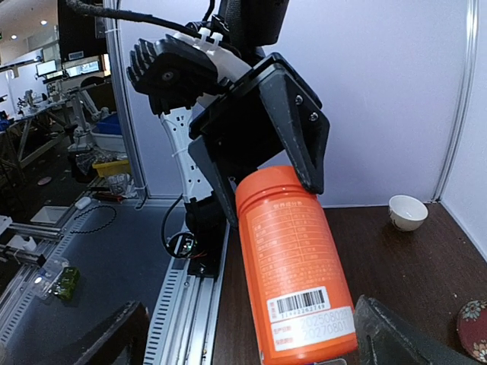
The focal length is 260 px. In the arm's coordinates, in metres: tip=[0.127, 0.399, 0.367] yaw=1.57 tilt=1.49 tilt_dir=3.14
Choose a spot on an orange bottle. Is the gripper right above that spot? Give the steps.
Orange bottle: at (298, 289)
Where the gripper would land: (252, 342)
Offset right in the picture ~ 0.020 m
Offset up in the picture ~ 0.014 m
Picture right, in the arm's axes = (cos(yaw), sin(yaw)) = (cos(1.57), sin(1.57)) = (0.001, 1.000)
Picture up, in the arm's axes = (-sin(yaw), cos(yaw)) = (-1.000, 0.001)
Move = offset right * picture right + offset up * picture up = 0.020 * (0.001, 1.000) + 0.014 * (-1.000, 0.001) = (-0.014, 0.020) m
Target = tip + move = (0.127, 0.399) + (-0.014, 0.020) = (0.113, 0.419) m
Distance to move = sqrt((-0.014)**2 + 0.020**2) = 0.024 m
Lined up (within 0.02 m)? 0.024 >= 0.02, so no
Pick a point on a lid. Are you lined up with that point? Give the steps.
Lid: at (275, 176)
Where the gripper would land: (252, 342)
Offset right in the picture ~ 0.014 m
Offset up in the picture ~ 0.068 m
Picture right, in the arm's axes = (cos(yaw), sin(yaw)) = (cos(1.57), sin(1.57)) = (0.001, 1.000)
Picture up, in the arm's axes = (-sin(yaw), cos(yaw)) = (-1.000, 0.001)
Move = offset right * picture right + offset up * picture up = 0.014 * (0.001, 1.000) + 0.068 * (-1.000, 0.001) = (-0.068, 0.014) m
Target = tip + move = (0.127, 0.399) + (-0.068, 0.014) = (0.059, 0.413) m
Distance to move = sqrt((-0.068)**2 + 0.014**2) = 0.069 m
Lined up (within 0.02 m)? 0.069 >= 0.02, so no
